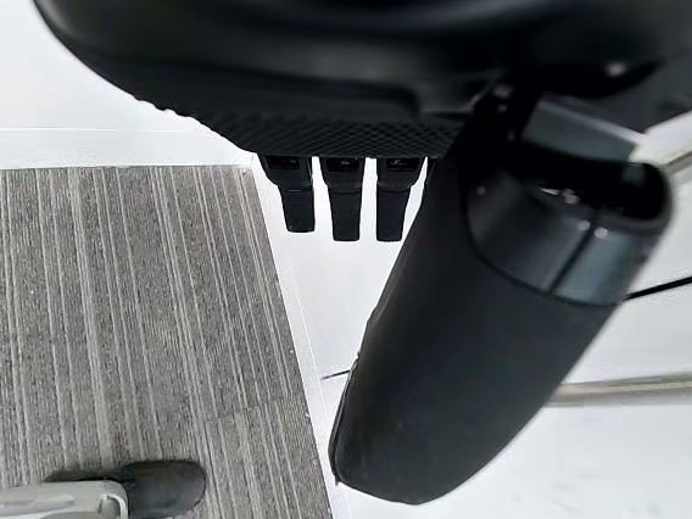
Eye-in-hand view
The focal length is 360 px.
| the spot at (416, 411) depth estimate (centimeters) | 5.8 |
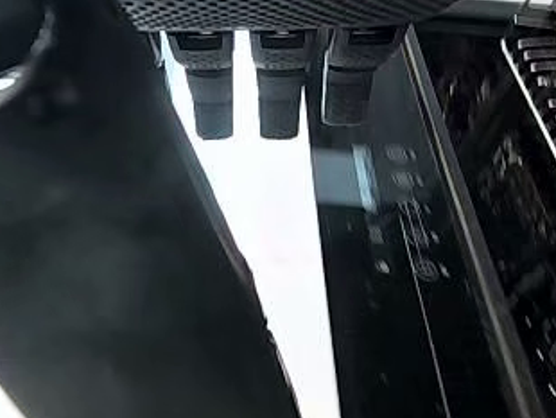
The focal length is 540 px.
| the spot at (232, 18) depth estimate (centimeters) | 8.3 |
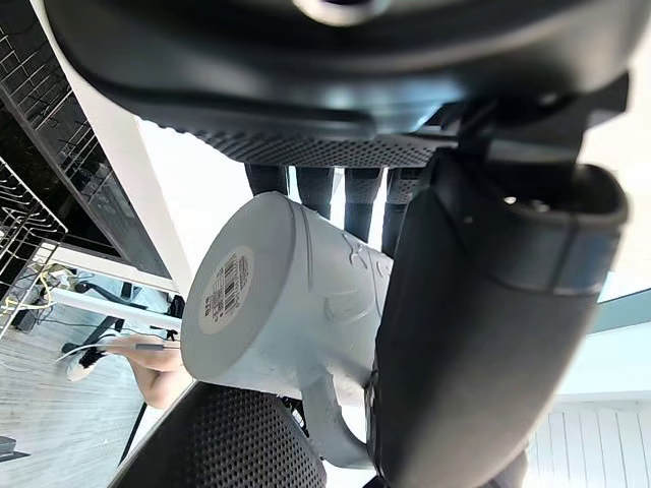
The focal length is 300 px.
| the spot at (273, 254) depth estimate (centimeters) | 9.7 |
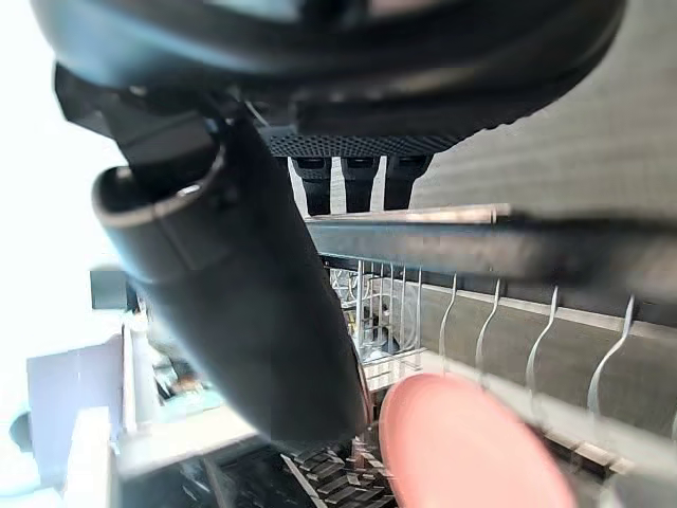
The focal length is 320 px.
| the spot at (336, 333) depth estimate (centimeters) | 7.1 |
